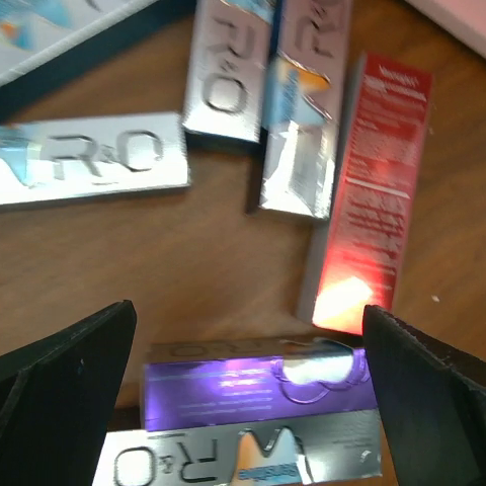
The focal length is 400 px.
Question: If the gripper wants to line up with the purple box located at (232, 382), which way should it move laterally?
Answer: left

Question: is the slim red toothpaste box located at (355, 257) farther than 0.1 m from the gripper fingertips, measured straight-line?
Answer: yes

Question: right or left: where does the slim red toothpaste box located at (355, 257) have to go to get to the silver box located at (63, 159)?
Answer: left

